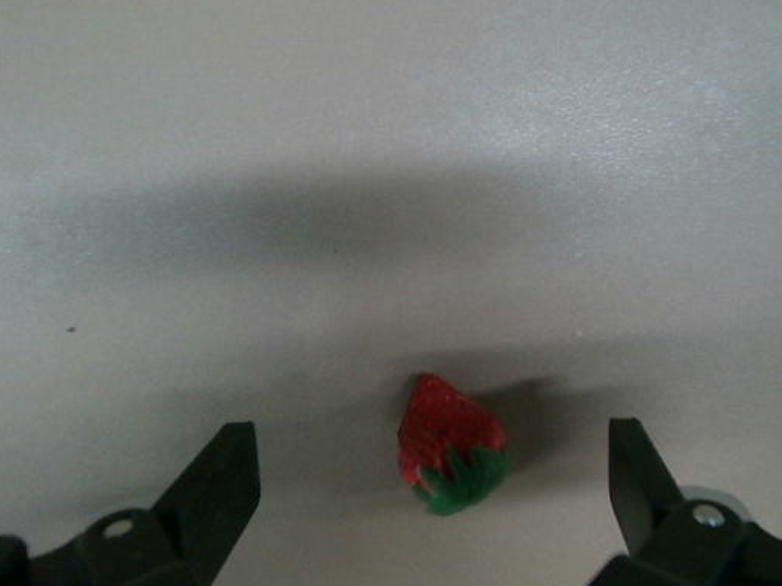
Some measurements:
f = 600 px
For a straight-on approach to the strawberry at (448, 449), shift the end effector 0.3 cm right and 0.5 cm down.
